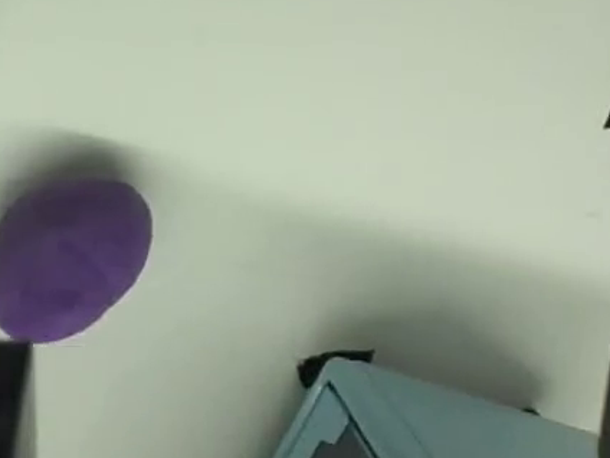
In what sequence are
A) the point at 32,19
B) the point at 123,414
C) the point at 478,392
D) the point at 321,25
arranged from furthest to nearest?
the point at 478,392, the point at 123,414, the point at 321,25, the point at 32,19

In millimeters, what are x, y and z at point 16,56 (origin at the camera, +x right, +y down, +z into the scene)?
(-131, -79, 469)

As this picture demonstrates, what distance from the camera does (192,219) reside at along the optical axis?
534mm

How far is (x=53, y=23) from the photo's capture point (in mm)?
469

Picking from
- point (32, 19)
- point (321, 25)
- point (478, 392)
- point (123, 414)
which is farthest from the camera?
point (478, 392)

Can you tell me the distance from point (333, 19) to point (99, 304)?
17.5 cm

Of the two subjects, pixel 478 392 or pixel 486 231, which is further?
pixel 478 392

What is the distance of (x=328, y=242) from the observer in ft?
1.856

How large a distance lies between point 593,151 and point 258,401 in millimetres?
221

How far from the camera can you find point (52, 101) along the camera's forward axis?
484 millimetres

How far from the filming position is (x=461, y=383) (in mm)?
633

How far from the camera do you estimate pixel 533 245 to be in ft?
1.994

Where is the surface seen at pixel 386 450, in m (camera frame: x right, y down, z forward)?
(0.036, 0.102, 0.500)

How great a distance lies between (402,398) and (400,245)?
82mm

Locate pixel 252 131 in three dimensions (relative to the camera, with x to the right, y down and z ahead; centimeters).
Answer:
(-2.7, -4.8, 52.4)

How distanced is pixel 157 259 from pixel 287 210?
7.1 centimetres

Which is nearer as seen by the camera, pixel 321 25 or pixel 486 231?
pixel 321 25

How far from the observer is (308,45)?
0.516 m

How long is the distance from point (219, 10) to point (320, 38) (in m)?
0.052

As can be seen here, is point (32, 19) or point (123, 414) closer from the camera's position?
point (32, 19)

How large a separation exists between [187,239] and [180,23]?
11.2cm

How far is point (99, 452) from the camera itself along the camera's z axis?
0.574 m

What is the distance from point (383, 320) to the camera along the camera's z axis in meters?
0.597
